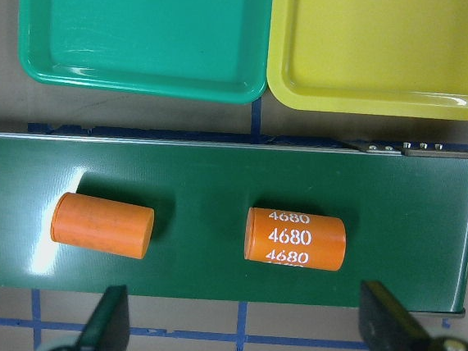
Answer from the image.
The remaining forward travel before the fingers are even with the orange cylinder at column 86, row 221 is 162 millimetres.
